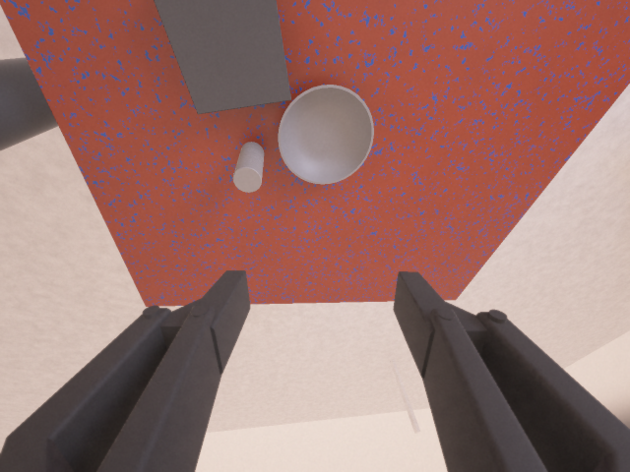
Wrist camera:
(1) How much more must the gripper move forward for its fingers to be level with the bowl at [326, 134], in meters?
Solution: 0.28 meters
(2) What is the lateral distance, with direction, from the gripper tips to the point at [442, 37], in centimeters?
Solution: right: 14 centimeters
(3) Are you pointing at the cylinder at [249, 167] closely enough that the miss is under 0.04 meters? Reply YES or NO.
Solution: NO
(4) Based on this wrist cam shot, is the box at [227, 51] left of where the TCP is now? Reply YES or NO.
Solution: YES
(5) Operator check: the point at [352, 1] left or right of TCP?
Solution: right
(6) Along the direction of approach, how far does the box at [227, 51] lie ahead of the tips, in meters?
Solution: 0.21 meters
